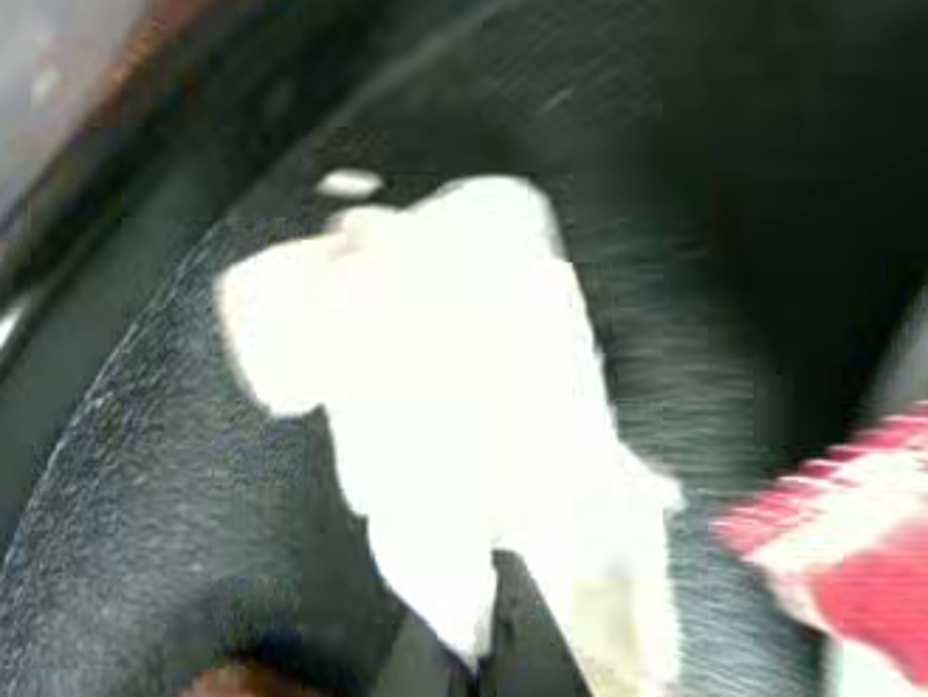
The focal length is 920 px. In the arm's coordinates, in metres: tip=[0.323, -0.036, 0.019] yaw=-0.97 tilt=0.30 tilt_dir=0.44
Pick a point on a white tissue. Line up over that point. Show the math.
White tissue: at (404, 320)
Where the gripper would land: (465, 471)
Error right in the picture ≈ -0.009 m
Error up in the picture ≈ 0.024 m
Picture right, in the arm's axes = (cos(yaw), sin(yaw)) = (cos(-0.97), sin(-0.97)) = (0.565, -0.825)
Picture up, in the arm's axes = (-sin(yaw), cos(yaw)) = (0.825, 0.565)
Move = error right × picture right + error up × picture up = -0.009 × (0.565, -0.825) + 0.024 × (0.825, 0.565) = (0.015, 0.021) m
Target = tip + move = (0.323, -0.036) + (0.015, 0.021) = (0.338, -0.015) m
Length of the move = √(0.015² + 0.021²) = 0.026 m
Lined up before moving (within 0.02 m)? 0.026 ≥ 0.02, so no
